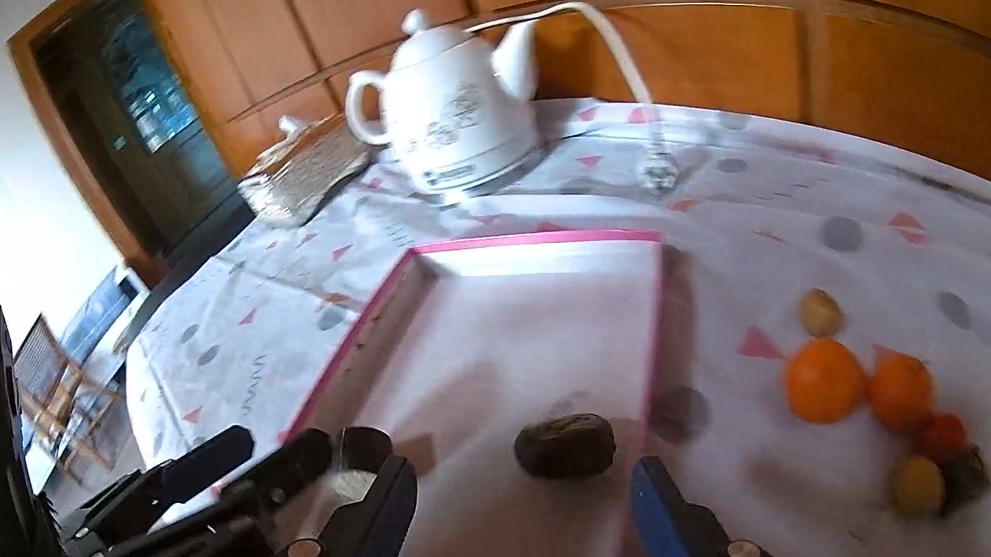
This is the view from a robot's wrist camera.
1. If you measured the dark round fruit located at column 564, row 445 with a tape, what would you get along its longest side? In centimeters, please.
4
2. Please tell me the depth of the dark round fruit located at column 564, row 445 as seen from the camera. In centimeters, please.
18
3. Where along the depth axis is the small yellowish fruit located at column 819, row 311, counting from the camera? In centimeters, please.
20
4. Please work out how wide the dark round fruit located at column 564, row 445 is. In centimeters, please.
3
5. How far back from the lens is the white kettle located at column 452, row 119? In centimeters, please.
36
